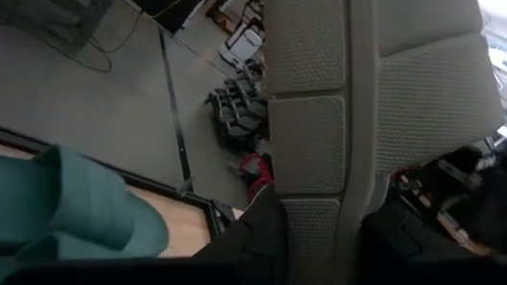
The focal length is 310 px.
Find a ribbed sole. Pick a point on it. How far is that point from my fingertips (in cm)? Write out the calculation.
Where the fingertips would meet: at (315, 197), depth ≈ 11.0 cm
Ribbed sole: at (307, 112), depth ≈ 8.0 cm
Forward = object depth − fingertip depth = 8.0 − 11.0 = -3.0 cm
Right of the fingertips ≈ -0.5 cm
Down from the fingertips ≈ -2.7 cm
Straight-line distance = √(forward² + right² + down²) = √((-3.0)² + (-0.5)² + (-2.7)²) = 4.1 cm
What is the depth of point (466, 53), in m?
0.078
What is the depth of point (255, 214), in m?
0.077
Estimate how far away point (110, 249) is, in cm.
25.0
